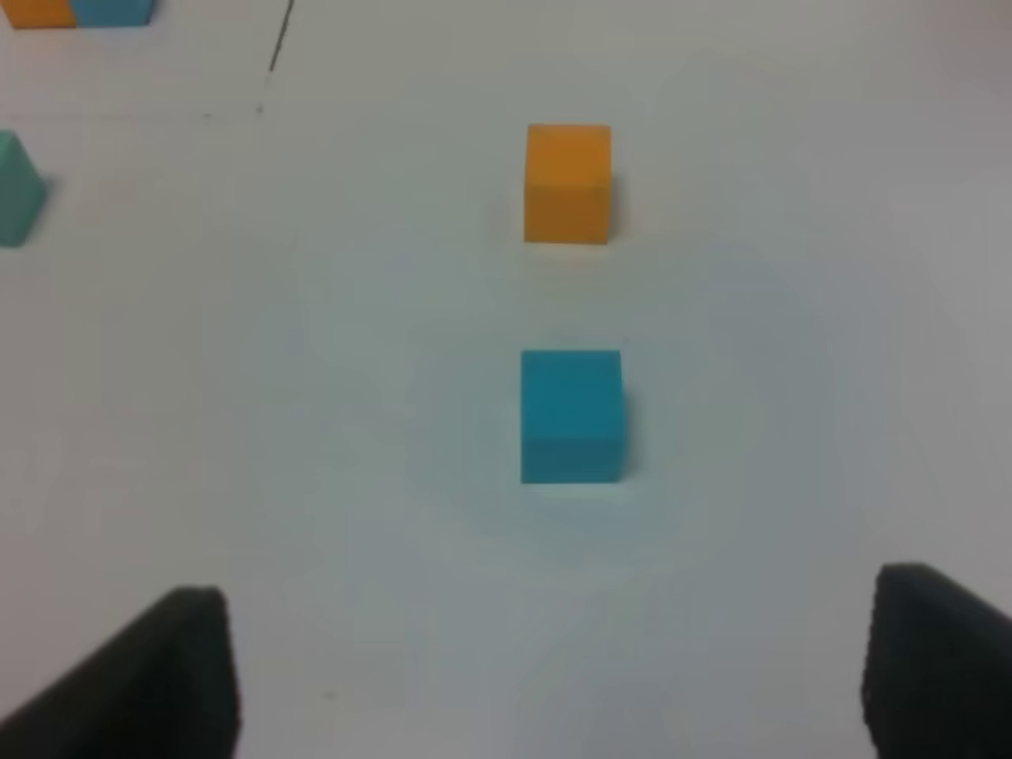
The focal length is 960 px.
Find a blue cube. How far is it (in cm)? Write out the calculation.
Position in the image: (573, 415)
Edge pixels: (573, 351), (573, 483)
Size in the image = 483 - 351 = 132 px
Real size ≈ 5.3 cm
Distance from the camera = focal length × real size / size in the image = 960 × 5.3 / 132 = 38.5 cm
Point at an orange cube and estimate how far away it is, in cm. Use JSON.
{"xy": [570, 181], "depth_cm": 44.2}
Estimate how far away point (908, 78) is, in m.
0.55
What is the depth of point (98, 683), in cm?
9.5
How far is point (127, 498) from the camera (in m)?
0.39
